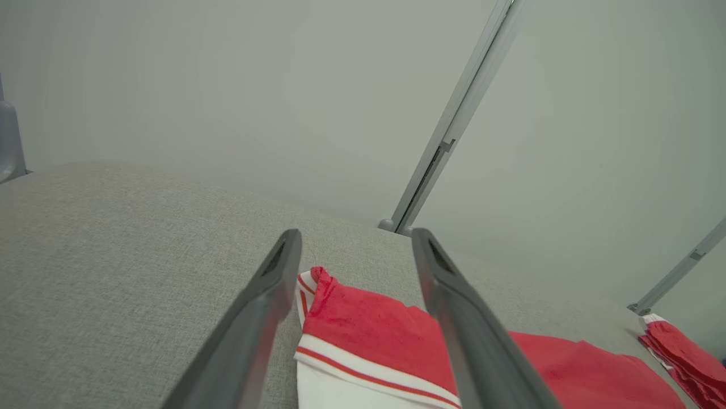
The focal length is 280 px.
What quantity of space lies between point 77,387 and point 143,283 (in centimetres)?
7.9

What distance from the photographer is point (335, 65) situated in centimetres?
59.2

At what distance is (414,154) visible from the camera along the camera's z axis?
0.70 meters

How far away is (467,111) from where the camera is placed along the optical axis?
0.66 m

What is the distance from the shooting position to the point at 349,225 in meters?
0.41

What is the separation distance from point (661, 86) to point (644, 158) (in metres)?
0.19

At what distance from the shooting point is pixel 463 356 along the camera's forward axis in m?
0.07

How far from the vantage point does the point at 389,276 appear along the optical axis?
32.3cm

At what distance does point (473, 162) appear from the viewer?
2.353 feet

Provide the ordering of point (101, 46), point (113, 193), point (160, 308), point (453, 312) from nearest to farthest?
point (453, 312), point (160, 308), point (113, 193), point (101, 46)

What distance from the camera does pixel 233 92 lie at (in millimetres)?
604

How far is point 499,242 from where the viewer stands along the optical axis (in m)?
0.85

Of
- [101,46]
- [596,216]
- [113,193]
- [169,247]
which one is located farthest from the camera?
[596,216]

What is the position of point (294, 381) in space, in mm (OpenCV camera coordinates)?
(-45, 108, 184)

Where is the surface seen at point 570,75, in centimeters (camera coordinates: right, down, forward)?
(48.2, -33.2, 62.4)

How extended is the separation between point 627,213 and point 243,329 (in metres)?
1.13

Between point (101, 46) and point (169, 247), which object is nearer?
point (169, 247)

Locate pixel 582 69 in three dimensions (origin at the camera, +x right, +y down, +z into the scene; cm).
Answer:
(51.0, -34.5, 61.9)

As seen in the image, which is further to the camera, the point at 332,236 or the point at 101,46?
the point at 101,46

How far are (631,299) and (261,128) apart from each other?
141.0 cm

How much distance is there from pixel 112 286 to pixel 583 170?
3.199 ft

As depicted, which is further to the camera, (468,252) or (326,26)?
(468,252)

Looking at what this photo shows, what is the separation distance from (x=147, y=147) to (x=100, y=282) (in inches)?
23.47
